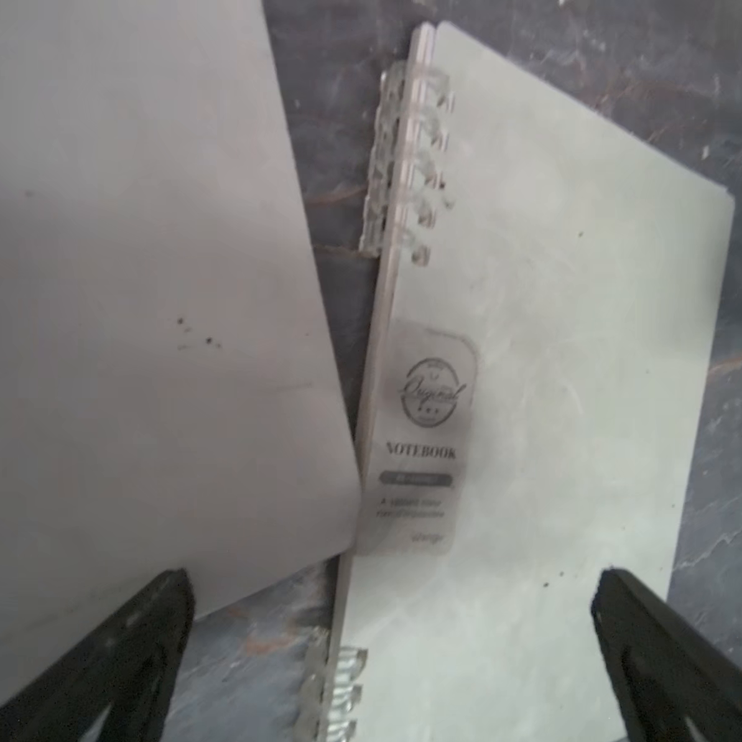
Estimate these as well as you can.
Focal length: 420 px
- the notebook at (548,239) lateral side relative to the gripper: Right.
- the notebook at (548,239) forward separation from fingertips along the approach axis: 7.1cm.
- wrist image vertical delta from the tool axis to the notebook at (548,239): Up: 6.1cm.
